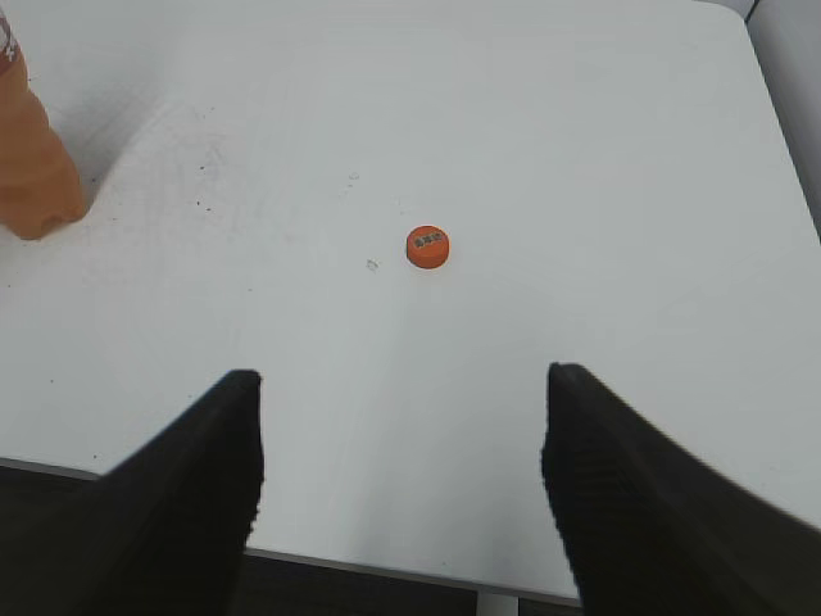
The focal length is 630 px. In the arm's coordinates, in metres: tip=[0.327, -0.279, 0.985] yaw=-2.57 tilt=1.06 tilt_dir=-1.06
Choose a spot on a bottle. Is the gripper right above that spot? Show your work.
Bottle: pixel (41, 189)
Where the gripper would land: (355, 611)
Gap right in the image ≈ -0.198 m
Gap up in the image ≈ 0.228 m
Image right, in the arm's axes = (cos(yaw), sin(yaw)) = (cos(-2.57), sin(-2.57)) = (-0.841, -0.541)
Image up, in the arm's axes = (-sin(yaw), cos(yaw)) = (0.541, -0.841)
Move = gap right × image right + gap up × image up = -0.198 × (-0.841, -0.541) + 0.228 × (0.541, -0.841) = (0.290, -0.085) m
Goal = tip + move = (0.327, -0.279) + (0.290, -0.085) = (0.617, -0.364) m
Length of the move = √(0.290² + (-0.085)²) = 0.302 m
Lined up (within 0.02 m)? 0.302 ≥ 0.02, so no
